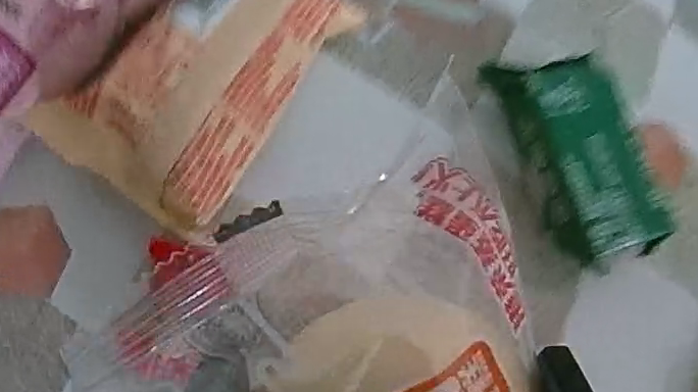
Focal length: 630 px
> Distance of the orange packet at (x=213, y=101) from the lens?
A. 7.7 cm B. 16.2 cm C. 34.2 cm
B
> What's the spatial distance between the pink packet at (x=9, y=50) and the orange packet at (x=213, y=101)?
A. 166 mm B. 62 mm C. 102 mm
B
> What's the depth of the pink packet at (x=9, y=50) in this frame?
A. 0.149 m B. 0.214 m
A
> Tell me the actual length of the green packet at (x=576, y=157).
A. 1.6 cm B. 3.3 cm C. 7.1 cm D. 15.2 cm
C
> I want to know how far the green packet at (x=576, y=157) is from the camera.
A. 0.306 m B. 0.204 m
B
